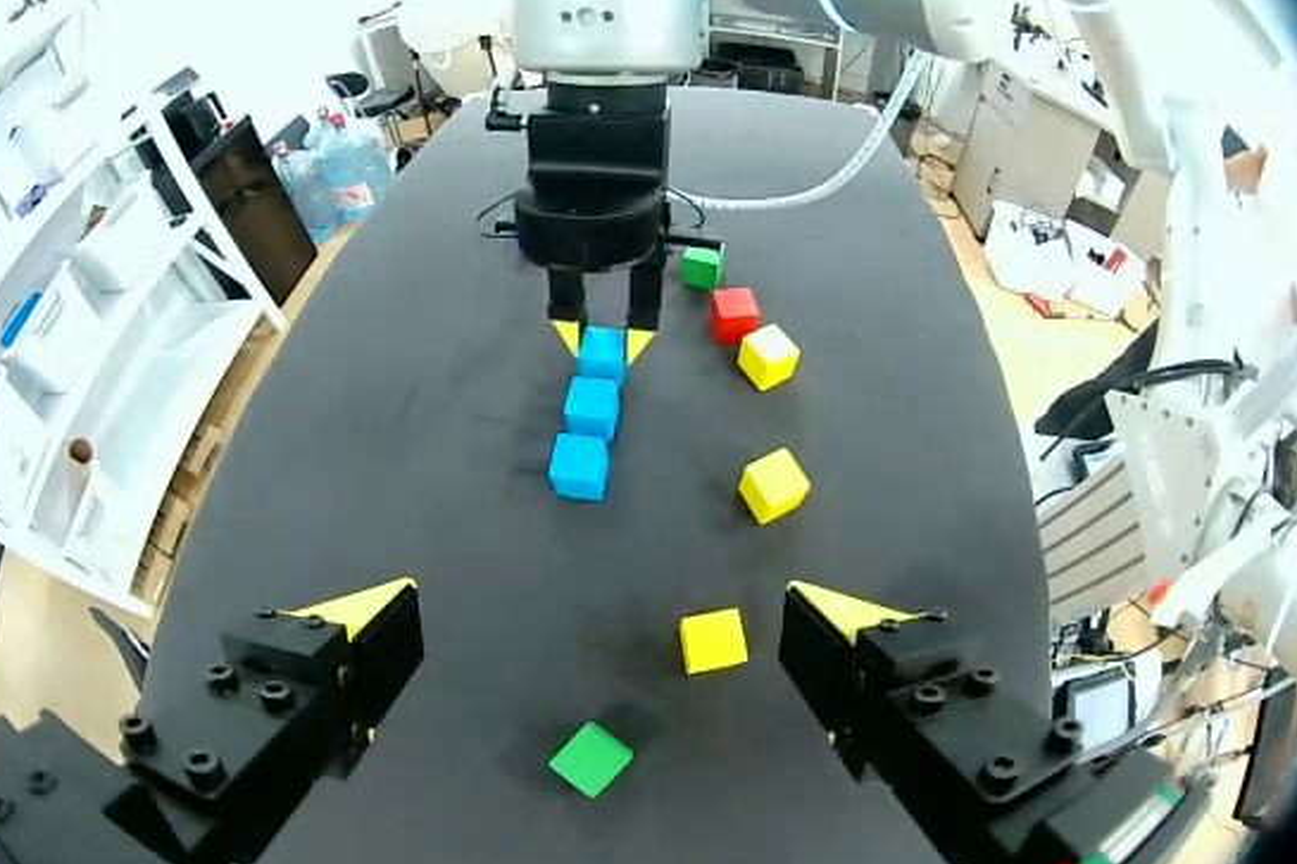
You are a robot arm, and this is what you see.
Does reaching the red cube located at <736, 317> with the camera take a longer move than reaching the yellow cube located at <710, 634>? yes
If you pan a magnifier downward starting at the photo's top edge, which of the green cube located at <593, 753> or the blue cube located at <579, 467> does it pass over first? the blue cube
